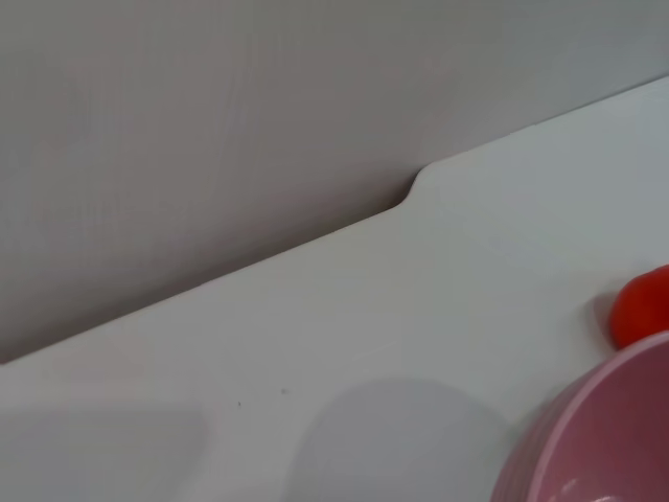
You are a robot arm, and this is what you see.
Prompt: What's the depth to pixel column 117, row 223? Reply in plain English.
Response: The camera is 324 mm from pixel column 117, row 223.

Prompt: How far into the scene is pixel column 299, row 78, counting from the camera? Reply in plain English.
Response: Close to 324 mm.

Prompt: What's the depth of the grey wall at column 262, row 126 in this frame? Reply in plain English.
Response: Maybe 334 mm.

Prompt: What is the depth value of pixel column 350, row 70? Reply in plain English.
Response: The depth is 344 mm.

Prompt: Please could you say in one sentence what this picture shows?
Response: It shows a white surface next to a grey wall, with part of a pink round-rimmed object and a red rounded object at the right edge.

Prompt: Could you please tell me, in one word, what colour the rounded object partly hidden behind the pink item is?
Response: Red

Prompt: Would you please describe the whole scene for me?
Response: A smooth white surface runs diagonally across the view beside a plain grey wall, with a stepped edge and a dark gap where they meet. At the lower right, part of a glossy pink, round-rimmed object is visible, with a rounded red object just behind it. Soft shadows fall across the white surface, which also has a couple of tiny dark specks.

